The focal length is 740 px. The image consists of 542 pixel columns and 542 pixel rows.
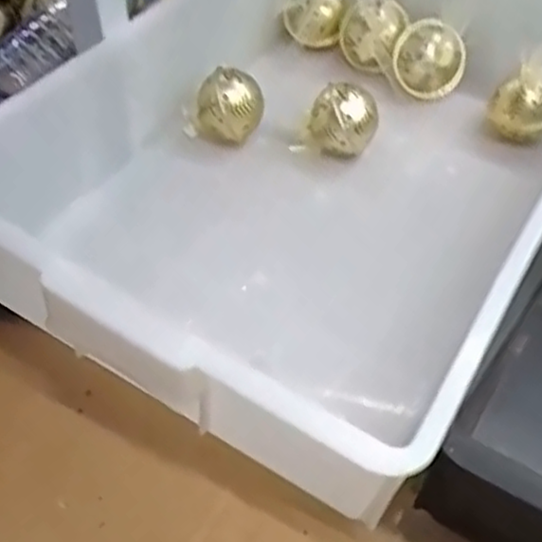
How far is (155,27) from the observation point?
23.59 inches

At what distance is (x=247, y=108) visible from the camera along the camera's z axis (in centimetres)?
63.8

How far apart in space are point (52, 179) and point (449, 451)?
36.5cm

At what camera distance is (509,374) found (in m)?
0.49

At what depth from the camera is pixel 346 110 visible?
0.62 metres

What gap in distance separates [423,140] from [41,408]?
1.313 ft

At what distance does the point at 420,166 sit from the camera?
0.67 meters

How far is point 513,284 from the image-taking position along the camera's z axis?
1.369ft

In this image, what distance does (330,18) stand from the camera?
2.442 ft

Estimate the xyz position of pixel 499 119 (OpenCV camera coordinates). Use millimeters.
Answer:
(192, -124, 657)

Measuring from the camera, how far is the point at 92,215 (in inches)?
21.92

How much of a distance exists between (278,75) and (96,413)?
1.334 feet

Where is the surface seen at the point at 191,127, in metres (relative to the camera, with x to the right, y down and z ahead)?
(-0.066, -0.116, 0.631)

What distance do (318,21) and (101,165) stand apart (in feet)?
0.88

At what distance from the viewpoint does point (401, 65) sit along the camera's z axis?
69.9 cm

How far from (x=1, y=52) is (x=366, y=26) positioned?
32.6cm

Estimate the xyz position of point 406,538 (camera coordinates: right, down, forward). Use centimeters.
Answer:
(8.2, 16.2, 43.4)
